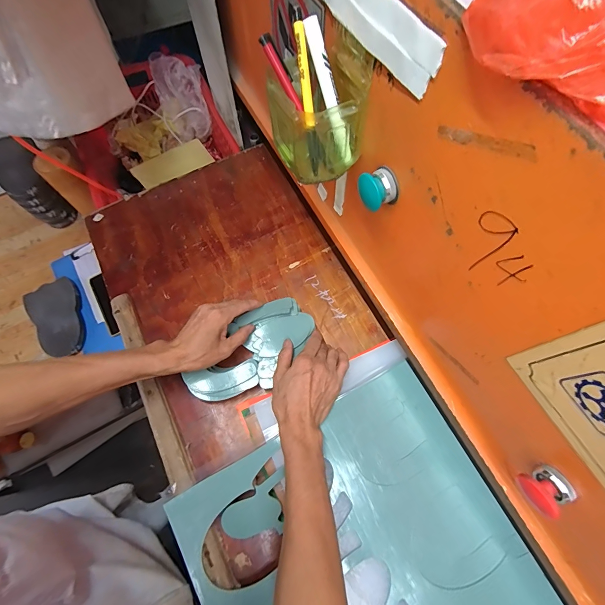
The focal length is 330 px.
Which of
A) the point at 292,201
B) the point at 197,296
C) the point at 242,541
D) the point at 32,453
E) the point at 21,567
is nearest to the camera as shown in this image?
the point at 21,567

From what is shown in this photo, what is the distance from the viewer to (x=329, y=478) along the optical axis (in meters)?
0.44

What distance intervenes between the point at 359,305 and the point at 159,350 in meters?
0.33

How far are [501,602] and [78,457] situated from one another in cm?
142.0

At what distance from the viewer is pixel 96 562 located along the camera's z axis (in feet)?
1.09

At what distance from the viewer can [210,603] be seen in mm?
401

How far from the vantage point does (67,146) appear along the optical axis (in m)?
0.80

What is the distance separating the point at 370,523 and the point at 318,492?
0.12 metres

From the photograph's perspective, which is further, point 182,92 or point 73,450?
point 73,450

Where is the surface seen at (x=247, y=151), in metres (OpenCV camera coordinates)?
(-0.119, -0.328, 0.714)

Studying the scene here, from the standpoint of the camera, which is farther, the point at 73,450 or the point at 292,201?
the point at 73,450

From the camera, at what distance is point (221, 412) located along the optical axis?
0.51 m

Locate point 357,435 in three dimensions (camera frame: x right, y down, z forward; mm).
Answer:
(76, 185, 457)

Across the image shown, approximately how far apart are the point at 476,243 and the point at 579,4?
0.14m

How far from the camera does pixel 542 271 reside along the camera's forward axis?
0.717ft

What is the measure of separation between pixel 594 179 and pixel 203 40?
2.588 ft

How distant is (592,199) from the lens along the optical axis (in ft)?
0.57

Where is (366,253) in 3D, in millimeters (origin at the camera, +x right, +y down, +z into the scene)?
(89, -69, 458)

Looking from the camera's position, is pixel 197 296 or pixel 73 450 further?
pixel 73 450

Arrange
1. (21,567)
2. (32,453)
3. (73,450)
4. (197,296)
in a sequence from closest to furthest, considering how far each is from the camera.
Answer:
(21,567), (197,296), (32,453), (73,450)

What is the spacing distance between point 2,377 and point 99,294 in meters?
0.49

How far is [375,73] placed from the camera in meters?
0.28

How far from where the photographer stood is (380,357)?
1.644 feet
